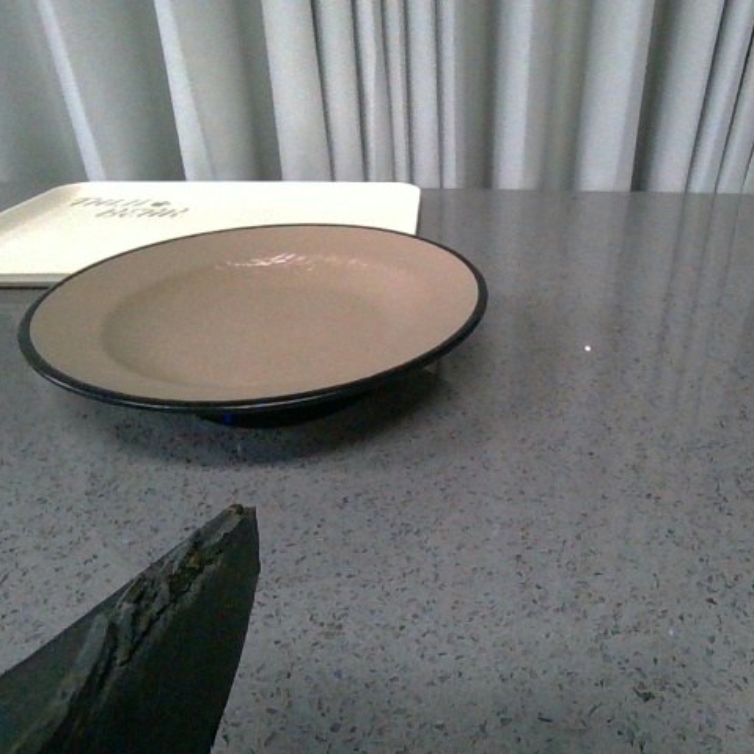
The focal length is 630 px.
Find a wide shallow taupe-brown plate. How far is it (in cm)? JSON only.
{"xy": [241, 322], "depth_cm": 35.8}
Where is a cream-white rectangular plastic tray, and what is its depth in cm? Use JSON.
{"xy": [74, 226], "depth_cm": 56.2}
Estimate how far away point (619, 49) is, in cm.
63.8
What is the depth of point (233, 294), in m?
0.380
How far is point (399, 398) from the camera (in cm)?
32.3
